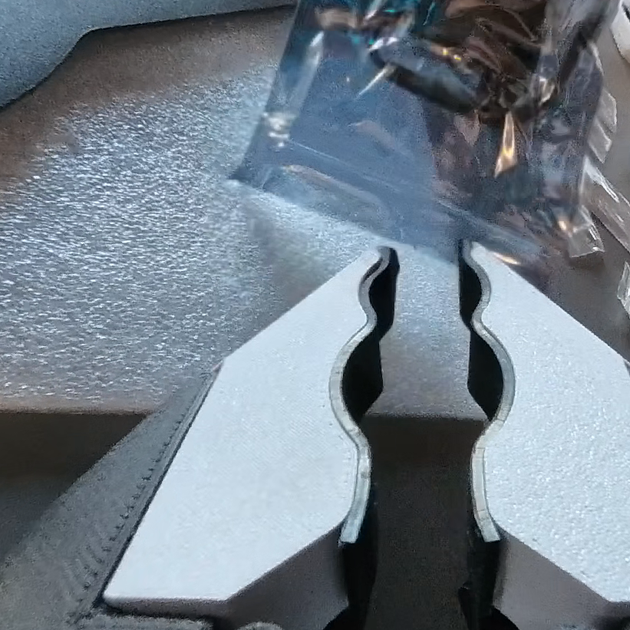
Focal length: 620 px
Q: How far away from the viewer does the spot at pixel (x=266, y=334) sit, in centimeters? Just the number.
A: 10.7
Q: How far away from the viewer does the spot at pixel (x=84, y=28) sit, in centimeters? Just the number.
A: 14.2
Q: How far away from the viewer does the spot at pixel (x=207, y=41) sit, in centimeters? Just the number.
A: 17.3
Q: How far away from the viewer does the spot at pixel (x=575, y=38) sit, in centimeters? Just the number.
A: 15.2
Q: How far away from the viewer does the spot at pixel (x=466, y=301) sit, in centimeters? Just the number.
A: 12.3
